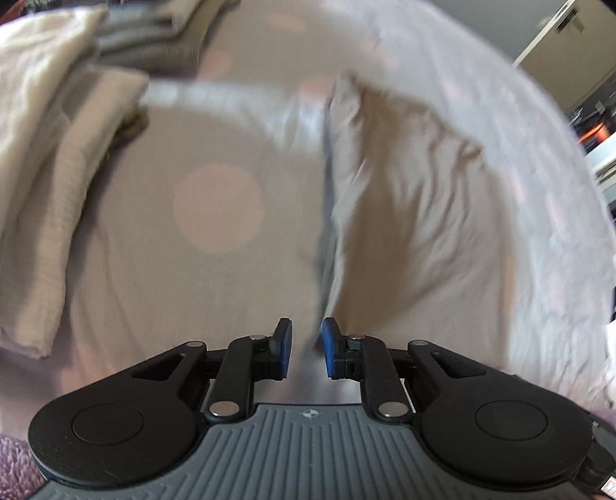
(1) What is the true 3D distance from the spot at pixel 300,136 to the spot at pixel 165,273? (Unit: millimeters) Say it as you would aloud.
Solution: one hundred sixty-nine millimetres
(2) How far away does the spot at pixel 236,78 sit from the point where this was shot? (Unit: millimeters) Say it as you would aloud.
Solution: two hundred fifty-six millimetres
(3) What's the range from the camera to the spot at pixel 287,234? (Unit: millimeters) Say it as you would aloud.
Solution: two hundred seventeen millimetres
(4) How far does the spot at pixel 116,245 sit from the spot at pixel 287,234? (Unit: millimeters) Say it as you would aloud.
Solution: one hundred thirty-one millimetres
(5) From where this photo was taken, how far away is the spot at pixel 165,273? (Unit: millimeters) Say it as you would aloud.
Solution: one hundred eighty millimetres
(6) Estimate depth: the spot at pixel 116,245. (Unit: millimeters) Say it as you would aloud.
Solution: one hundred seventy-four millimetres
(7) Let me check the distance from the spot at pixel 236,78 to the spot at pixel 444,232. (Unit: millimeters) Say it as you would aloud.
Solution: two hundred sixty-two millimetres
